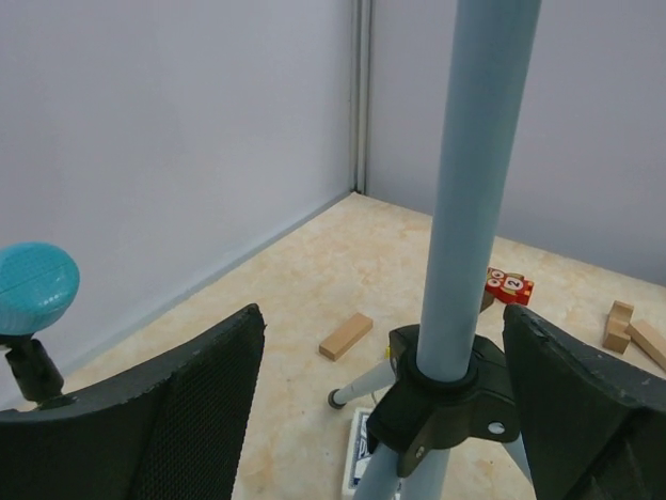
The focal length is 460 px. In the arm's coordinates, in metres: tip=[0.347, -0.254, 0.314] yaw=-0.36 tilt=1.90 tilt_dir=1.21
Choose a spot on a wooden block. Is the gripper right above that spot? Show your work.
Wooden block: at (354, 328)
Spot straight below the gripper: (382, 386)
Gap right in the image ~ -0.032 m
Gap up in the image ~ 0.323 m
Image right, in the arm's axes = (cos(yaw), sin(yaw)) = (cos(-0.36), sin(-0.36)) = (0.936, -0.352)
Image up, in the arm's axes = (-sin(yaw), cos(yaw)) = (0.352, 0.936)
Move = gap right * image right + gap up * image up = -0.032 * (0.936, -0.352) + 0.323 * (0.352, 0.936) = (0.084, 0.314) m
New position = tip + move = (0.347, -0.254) + (0.084, 0.314) = (0.431, 0.060) m
Distance to move = sqrt(0.084**2 + 0.314**2) = 0.325 m
Lined up (within 0.02 m)? 0.325 >= 0.02, so no
